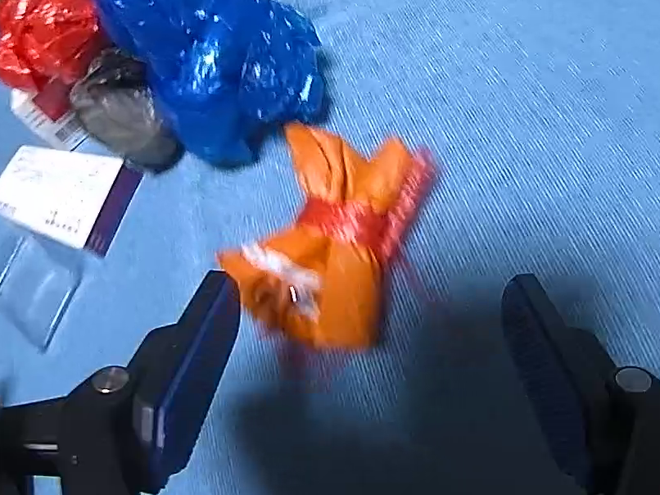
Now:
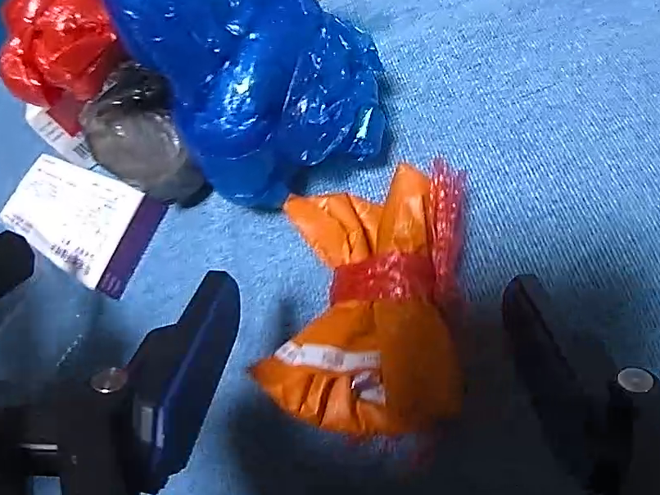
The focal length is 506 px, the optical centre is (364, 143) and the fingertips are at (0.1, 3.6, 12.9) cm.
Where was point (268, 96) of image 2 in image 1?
[229, 65]
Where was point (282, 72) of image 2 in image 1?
[240, 46]
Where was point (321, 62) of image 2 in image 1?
[270, 38]
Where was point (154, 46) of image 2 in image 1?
[137, 29]
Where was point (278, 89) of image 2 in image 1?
[237, 59]
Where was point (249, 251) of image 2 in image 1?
[217, 200]
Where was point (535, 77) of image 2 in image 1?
[448, 48]
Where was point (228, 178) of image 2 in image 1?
[199, 135]
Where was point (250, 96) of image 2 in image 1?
[216, 65]
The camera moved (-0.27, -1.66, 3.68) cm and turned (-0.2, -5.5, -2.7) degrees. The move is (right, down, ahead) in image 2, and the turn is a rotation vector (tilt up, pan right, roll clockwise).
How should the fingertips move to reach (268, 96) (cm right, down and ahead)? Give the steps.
In image 1: (229, 65)
Lens distortion: too large to triangulate
Estimated depth ~ 13.7 cm
Right of the camera = (x - centre x) * depth / focal length = (268 - 364) * 13.7 / 506 = -2.6 cm
Down from the camera = (y - centre y) * depth / focal length = (96 - 143) * 13.7 / 506 = -1.3 cm
Offset = (right, down, depth) - fingertips = (-2.6, -1.3, 13.7) - (0.1, 3.6, 12.9) = (-2.7, -4.9, 0.8) cm
Would closing now pinch that exact spot? no
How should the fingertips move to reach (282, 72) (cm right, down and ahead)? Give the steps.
In image 1: (240, 46)
Lens distortion: too large to triangulate
Estimated depth ~ 13.8 cm
Right of the camera = (x - centre x) * depth / focal length = (282 - 364) * 13.8 / 506 = -2.2 cm
Down from the camera = (y - centre y) * depth / focal length = (72 - 143) * 13.8 / 506 = -1.9 cm
Offset = (right, down, depth) - fingertips = (-2.2, -1.9, 13.8) - (0.1, 3.6, 12.9) = (-2.3, -5.5, 0.9) cm
Would closing now pinch that exact spot? no
